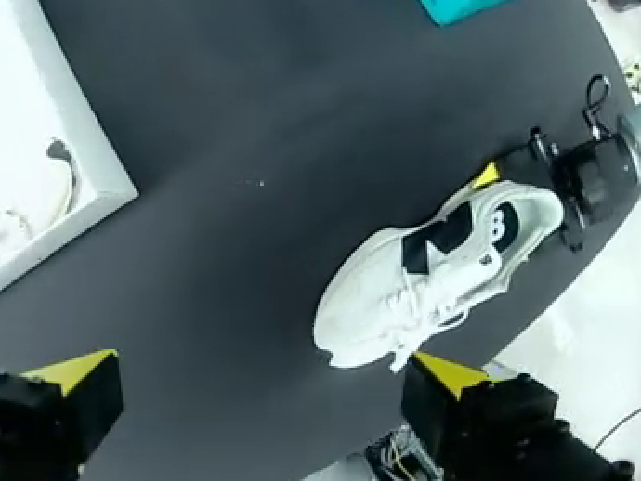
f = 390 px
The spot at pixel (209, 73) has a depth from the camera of 37 centimeters.
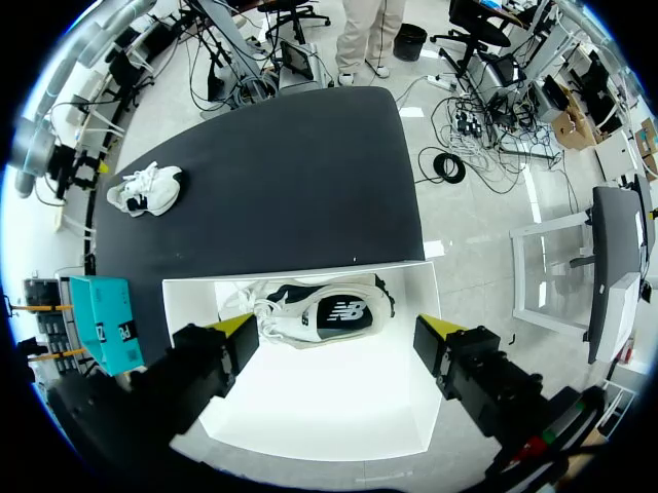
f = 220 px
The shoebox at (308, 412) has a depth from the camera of 34 centimeters.
